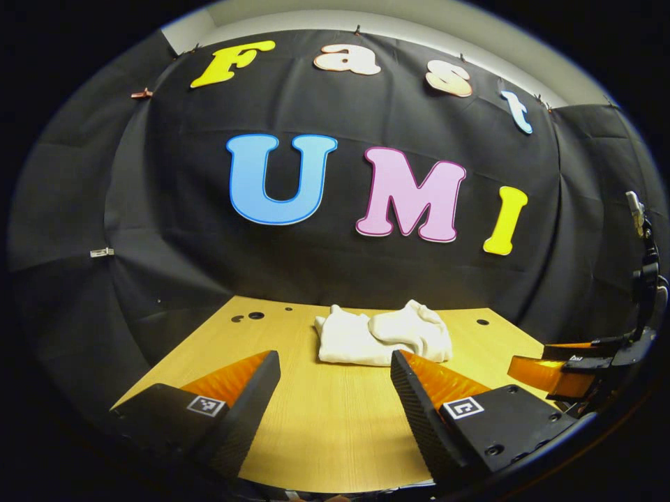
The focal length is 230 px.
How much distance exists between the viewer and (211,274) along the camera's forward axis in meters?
0.725

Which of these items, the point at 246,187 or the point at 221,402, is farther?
the point at 246,187

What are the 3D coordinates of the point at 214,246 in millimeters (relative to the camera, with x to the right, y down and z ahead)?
(-412, -20, 686)

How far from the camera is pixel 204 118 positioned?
0.536 metres

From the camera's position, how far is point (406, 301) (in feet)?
2.595

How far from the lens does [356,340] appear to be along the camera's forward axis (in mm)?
566

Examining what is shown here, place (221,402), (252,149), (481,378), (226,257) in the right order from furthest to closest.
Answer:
(226,257), (252,149), (481,378), (221,402)

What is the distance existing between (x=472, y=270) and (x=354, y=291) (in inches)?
17.94

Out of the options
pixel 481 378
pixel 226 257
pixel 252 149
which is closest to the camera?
pixel 481 378

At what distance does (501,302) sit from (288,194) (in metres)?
1.002

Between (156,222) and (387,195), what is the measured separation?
80.6 cm

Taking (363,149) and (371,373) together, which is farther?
(363,149)

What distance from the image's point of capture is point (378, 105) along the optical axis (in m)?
0.554

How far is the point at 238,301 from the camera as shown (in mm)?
775

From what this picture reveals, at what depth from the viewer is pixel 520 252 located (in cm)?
69.7

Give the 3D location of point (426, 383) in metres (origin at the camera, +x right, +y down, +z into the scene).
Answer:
(0.048, 0.078, 0.089)

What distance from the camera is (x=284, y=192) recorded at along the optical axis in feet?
2.078

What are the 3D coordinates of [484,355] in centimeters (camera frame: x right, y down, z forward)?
(43.1, 33.8, 46.9)

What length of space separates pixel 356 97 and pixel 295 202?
0.441 meters

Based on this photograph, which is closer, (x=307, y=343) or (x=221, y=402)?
(x=221, y=402)

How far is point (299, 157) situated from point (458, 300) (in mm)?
822

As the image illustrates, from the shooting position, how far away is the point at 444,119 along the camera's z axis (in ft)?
1.833

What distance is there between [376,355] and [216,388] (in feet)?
1.651
